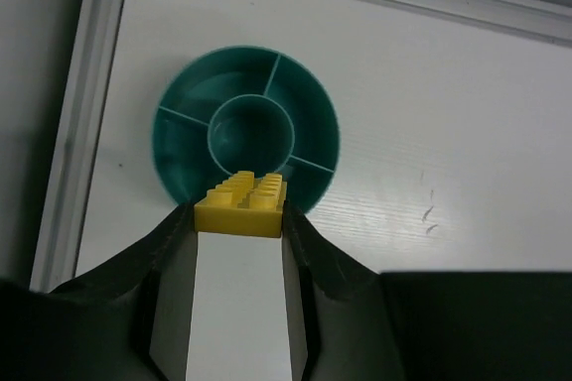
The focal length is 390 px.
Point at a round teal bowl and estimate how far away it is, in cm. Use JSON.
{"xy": [319, 113], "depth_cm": 33.2}
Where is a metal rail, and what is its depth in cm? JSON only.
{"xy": [95, 93], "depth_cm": 38.7}
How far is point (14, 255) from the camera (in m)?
0.399
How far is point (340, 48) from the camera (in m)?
0.412
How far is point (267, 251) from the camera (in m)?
0.394
